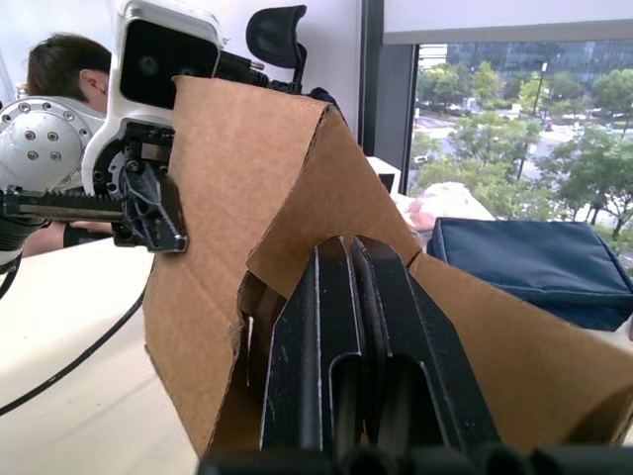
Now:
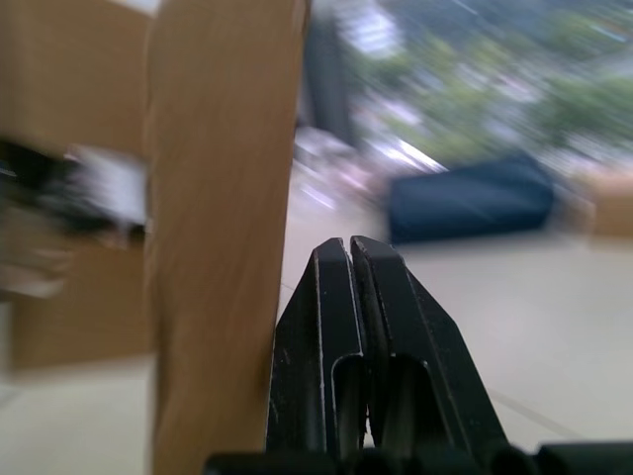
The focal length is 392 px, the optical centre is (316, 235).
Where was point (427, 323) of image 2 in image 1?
on the gripper
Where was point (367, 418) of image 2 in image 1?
on the gripper
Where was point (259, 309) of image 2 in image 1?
moved
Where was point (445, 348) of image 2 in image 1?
on the gripper
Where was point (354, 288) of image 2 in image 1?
on the gripper
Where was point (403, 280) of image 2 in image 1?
on the gripper
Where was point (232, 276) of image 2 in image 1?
moved
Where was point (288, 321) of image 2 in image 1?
on the gripper
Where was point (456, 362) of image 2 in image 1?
on the gripper
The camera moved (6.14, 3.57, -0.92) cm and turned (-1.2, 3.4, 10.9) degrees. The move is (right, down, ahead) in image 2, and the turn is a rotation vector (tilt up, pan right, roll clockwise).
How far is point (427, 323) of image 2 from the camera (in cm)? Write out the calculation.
Match in image 1: it moves with the camera, so can't triangulate
Depth: about 6.6 cm
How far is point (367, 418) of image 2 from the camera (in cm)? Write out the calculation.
Match in image 1: it moves with the camera, so can't triangulate
Depth: about 6.5 cm
